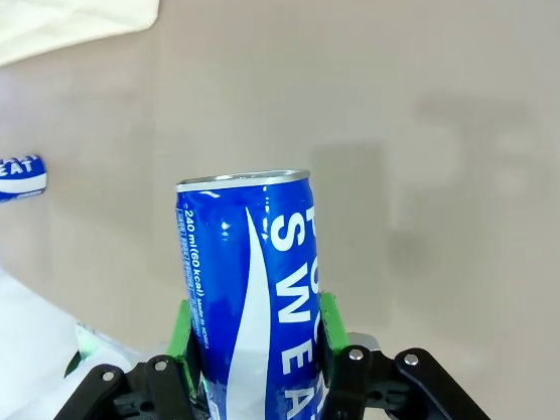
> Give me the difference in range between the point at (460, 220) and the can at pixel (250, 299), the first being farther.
Around 11.6 centimeters deeper.
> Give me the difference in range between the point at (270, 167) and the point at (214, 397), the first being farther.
Around 15.3 centimeters deeper.
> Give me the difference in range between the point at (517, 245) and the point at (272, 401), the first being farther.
Around 9.7 centimeters deeper.
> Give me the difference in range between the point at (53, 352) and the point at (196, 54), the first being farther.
Around 115.9 centimeters deeper.
